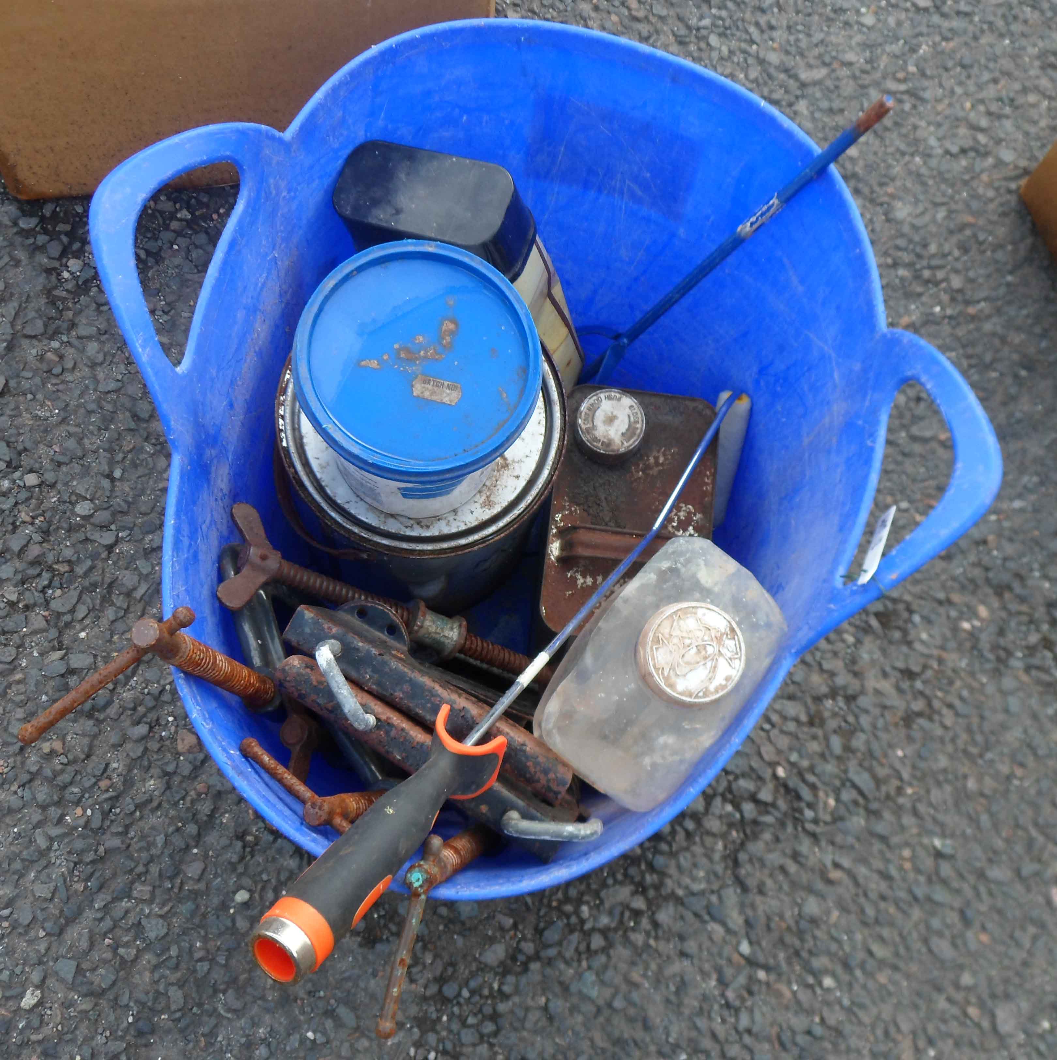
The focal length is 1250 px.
Query: How wide is the rusty paint can at (445, 537) from the gripper's point of view? [mm]
Result: 154
Query: please estimate depth for the rusty paint can at (445, 537)
[mm]
Result: 690
Query: What would you say the width of the blue plastic lid at (416, 363) is? [mm]
Result: 127
Query: What's the depth of the rusty clamp screw at (337, 592) in this frame? [mm]
Result: 696
